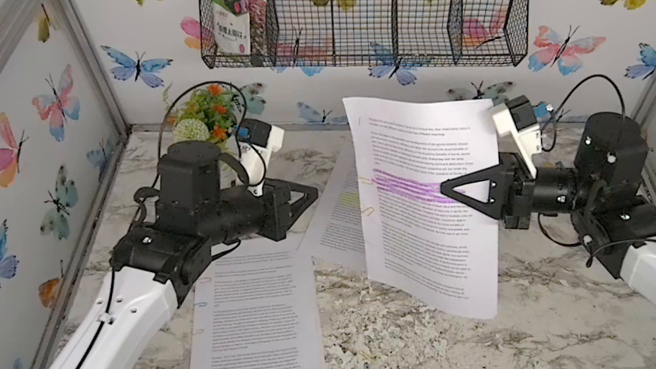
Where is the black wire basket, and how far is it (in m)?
(336, 8), 1.001 m
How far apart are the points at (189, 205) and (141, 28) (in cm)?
63.9
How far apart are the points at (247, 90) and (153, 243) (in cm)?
70.0
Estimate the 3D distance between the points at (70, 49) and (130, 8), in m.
0.16
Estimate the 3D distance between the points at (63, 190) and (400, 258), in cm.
70.1
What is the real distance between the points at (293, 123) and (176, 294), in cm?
78.9
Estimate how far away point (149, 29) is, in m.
1.07
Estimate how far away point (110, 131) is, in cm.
122.7
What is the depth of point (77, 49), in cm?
106.7
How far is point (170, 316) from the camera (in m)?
0.54
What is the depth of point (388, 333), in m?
0.92
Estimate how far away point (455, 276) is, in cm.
72.1
